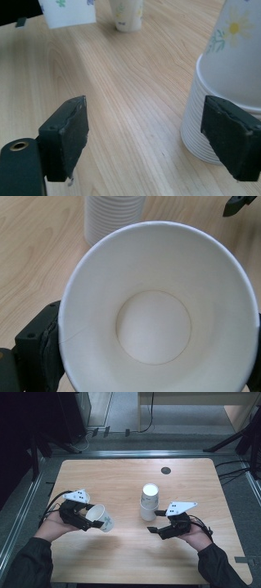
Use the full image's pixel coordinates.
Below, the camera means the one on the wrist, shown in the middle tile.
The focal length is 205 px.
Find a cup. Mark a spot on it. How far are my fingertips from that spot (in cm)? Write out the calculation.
Where the fingertips would meet: pixel (140, 322), depth ≈ 11.4 cm
Cup: pixel (159, 323), depth ≈ 11.7 cm
Ahead = object depth − fingertip depth = 11.7 − 11.4 = 0.3 cm
Right of the fingertips ≈ 1.1 cm
Down from the fingertips ≈ 0.1 cm
Straight-line distance = √(ahead² + right² + down²) = √(0.3² + 1.1² + 0.1²) = 1.1 cm
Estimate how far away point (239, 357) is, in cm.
7.6
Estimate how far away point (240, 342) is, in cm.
7.8
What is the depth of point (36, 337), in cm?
6.9
